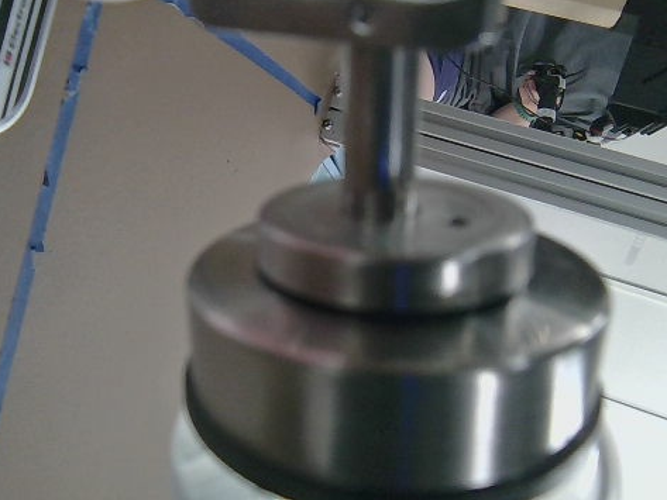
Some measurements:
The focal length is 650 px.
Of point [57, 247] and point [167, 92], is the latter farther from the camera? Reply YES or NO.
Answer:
YES
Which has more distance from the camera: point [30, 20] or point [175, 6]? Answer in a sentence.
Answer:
Between point [175, 6] and point [30, 20], the greater distance from the camera belongs to point [175, 6].
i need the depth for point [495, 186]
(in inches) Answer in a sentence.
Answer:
The distance between the camera and point [495, 186] comes out to 23.5 inches.
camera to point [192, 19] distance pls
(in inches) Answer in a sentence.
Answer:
The photo places point [192, 19] at a depth of 13.6 inches.
